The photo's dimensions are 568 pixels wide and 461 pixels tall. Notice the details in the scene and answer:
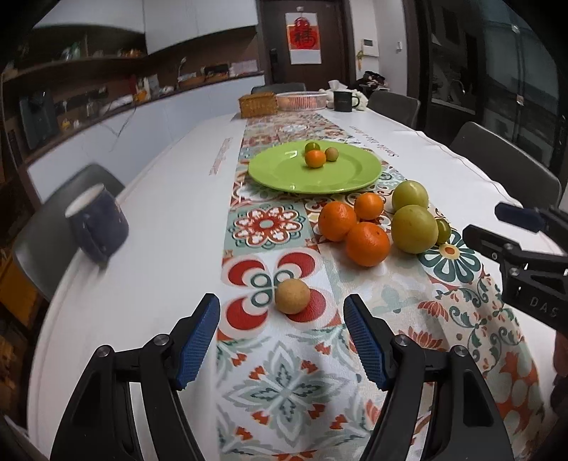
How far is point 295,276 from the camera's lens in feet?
0.642

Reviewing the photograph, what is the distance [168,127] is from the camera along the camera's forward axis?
150.1 cm

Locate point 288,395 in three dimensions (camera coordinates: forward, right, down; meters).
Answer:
(0.119, 0.005, 0.103)

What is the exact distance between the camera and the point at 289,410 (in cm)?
11.1

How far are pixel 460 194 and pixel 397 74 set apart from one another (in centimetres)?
199.5

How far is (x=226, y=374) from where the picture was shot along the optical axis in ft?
0.436

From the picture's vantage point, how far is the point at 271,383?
0.127 m

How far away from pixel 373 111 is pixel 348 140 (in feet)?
1.931

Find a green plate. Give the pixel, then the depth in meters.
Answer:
[277, 174], 0.337 meters

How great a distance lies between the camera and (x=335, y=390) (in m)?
0.118

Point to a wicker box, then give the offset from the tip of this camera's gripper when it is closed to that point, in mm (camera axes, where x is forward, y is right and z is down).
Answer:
(258, 103), offset (645, -95, -609)

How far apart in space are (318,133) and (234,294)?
0.504 m

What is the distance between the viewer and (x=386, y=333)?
0.257ft

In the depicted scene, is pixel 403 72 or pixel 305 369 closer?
pixel 305 369

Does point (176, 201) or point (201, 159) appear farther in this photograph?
point (201, 159)

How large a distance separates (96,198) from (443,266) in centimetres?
41.6

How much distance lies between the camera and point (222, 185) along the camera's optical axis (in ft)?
1.130

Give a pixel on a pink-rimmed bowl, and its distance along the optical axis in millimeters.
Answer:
[302,100], 799 millimeters

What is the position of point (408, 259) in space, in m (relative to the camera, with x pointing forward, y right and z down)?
(0.194, 0.128, 0.018)

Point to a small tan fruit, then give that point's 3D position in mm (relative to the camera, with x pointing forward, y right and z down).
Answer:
(292,300), at (155, 8, 43)

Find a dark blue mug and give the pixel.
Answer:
(98, 222)

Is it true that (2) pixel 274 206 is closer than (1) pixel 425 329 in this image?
No

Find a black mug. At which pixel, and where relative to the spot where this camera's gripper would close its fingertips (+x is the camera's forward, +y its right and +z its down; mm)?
[344,100], offset (634, 270, -636)
